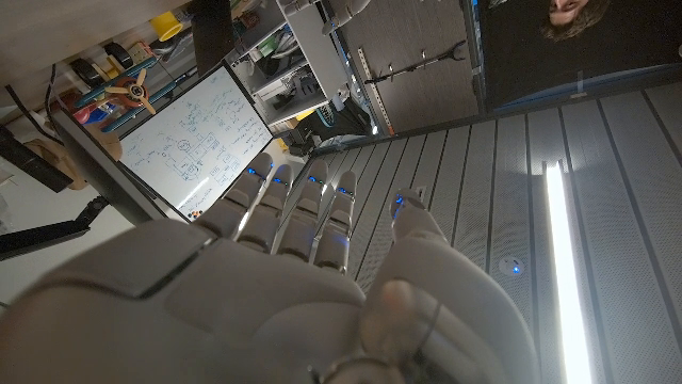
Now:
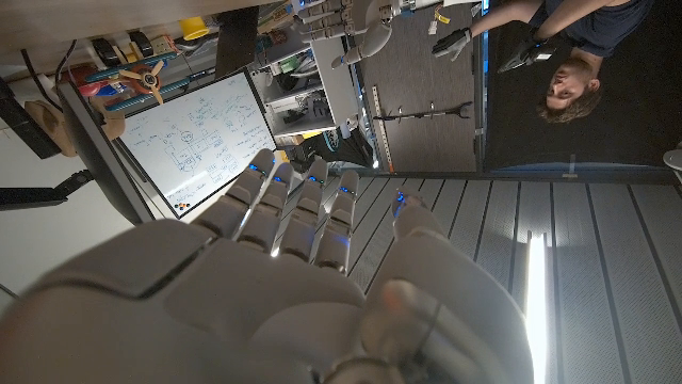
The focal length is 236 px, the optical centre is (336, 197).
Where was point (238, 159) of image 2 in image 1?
[238, 156]
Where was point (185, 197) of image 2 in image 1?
[197, 205]
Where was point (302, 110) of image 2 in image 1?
[290, 92]
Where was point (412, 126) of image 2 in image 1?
[406, 81]
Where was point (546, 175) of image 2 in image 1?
[553, 100]
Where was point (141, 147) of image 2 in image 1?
[142, 166]
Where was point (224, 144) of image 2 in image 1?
[221, 145]
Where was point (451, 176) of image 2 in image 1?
[454, 125]
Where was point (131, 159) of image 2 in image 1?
[136, 179]
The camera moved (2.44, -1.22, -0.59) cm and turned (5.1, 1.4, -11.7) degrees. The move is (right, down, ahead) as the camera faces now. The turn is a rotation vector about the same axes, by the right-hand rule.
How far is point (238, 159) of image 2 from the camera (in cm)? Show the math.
Same point in image 1: (238, 156)
Lens distortion: small
With the camera's turn undone = (238, 156) rotated by (-5.1, -1.4, 11.7) degrees = (241, 158)
Shift in x = 241 - 238 = 3 px, too small to triangulate
Estimated depth: about 233.0 cm
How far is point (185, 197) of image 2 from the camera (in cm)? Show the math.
Same point in image 1: (197, 205)
Lens distortion: small
With the camera's turn undone = (197, 205) rotated by (-5.1, -1.4, 11.7) degrees = (188, 197)
Shift in x = 188 - 185 = 3 px, too small to triangulate
Estimated depth: about 203.1 cm
